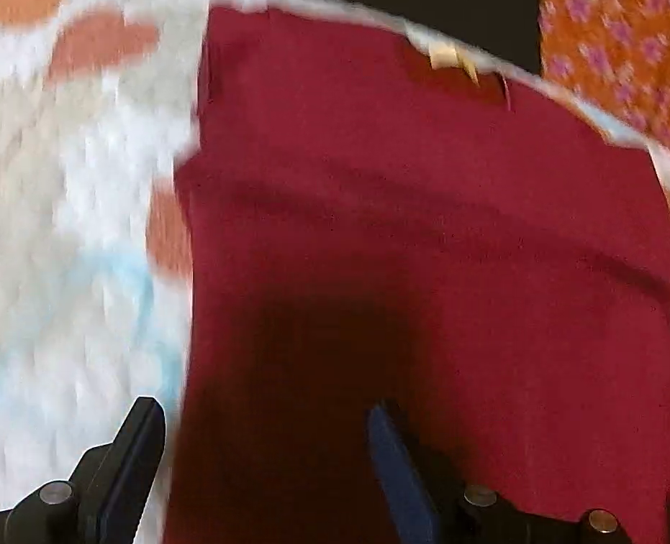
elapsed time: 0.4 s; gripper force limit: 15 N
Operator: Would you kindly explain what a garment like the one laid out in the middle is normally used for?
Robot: It is normally worn on the body as clothing.
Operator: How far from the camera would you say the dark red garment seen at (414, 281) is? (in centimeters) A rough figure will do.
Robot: 22 centimetres
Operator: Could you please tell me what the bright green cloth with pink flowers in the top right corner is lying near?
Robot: The flowery cloth in the top right corner is actually orange rather than green, and it is near the garment's upper edge.
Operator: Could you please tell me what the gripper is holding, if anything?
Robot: The gripper doesn't appear to be holding anything, as its fingers are open with nothing visible gripped between them.
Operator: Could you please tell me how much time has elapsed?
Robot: The elapsed time is 0.4 s.
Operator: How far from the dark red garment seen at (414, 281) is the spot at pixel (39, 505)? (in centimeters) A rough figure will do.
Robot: 19 centimetres
